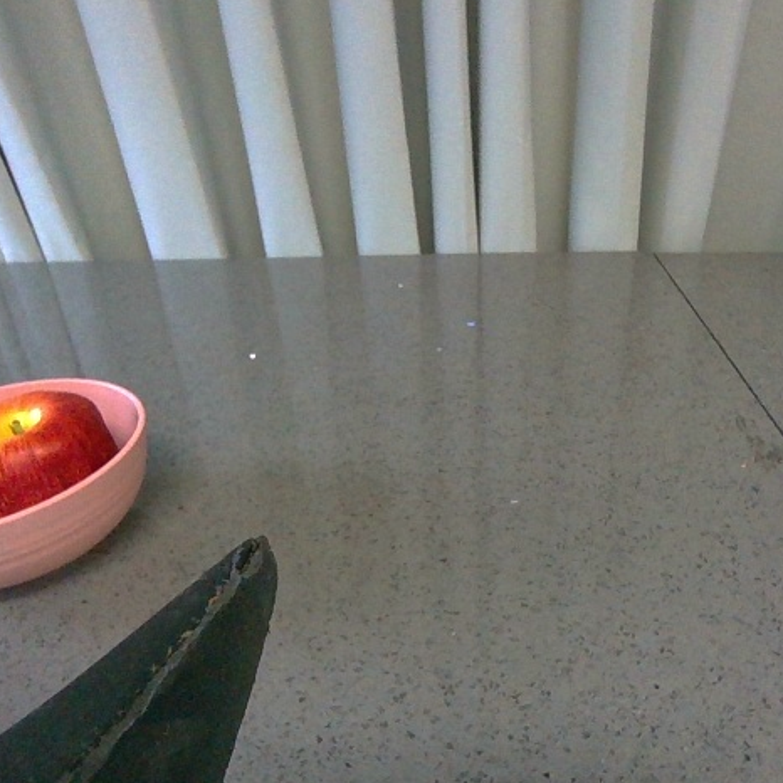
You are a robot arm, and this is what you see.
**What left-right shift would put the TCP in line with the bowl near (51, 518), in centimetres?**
left: 17.8

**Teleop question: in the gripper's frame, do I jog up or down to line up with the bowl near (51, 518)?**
down

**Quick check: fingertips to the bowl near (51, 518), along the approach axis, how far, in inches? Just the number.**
5.2

